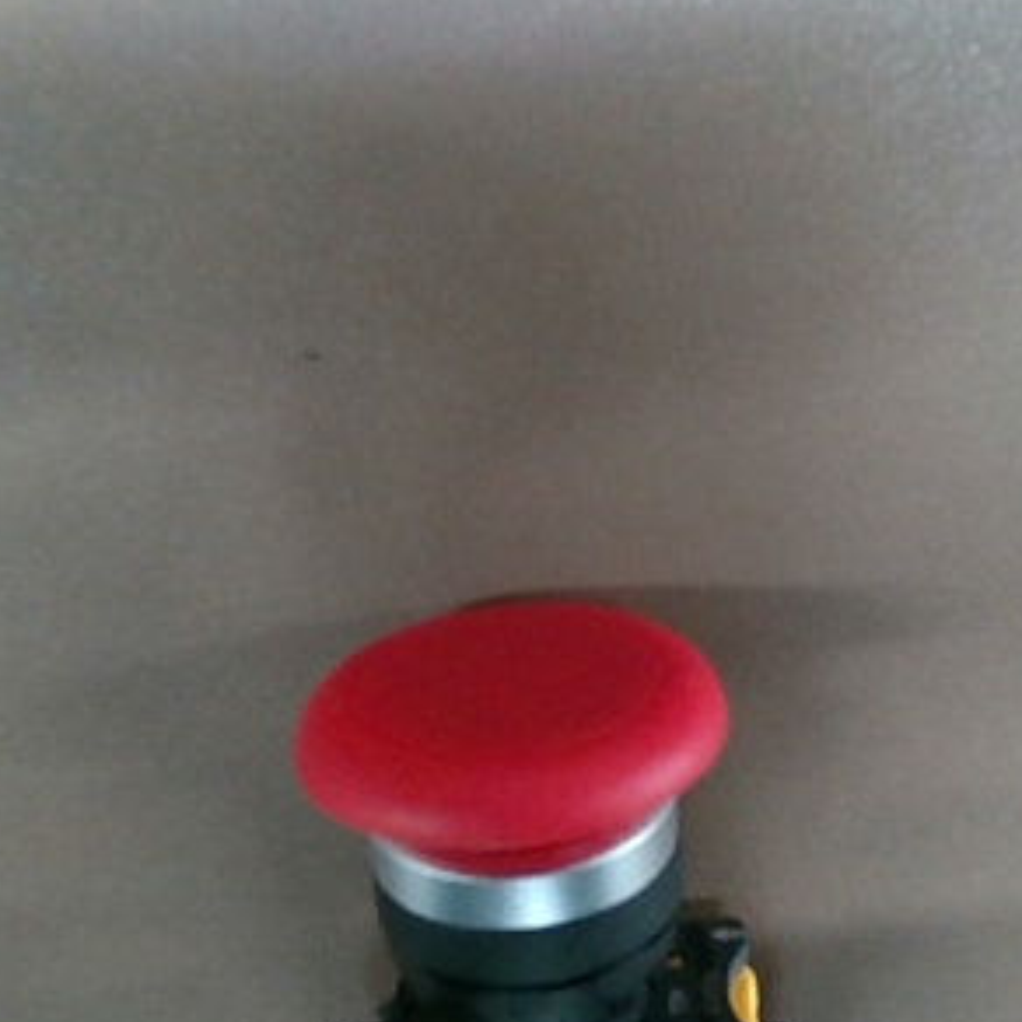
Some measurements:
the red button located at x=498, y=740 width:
1.5 in
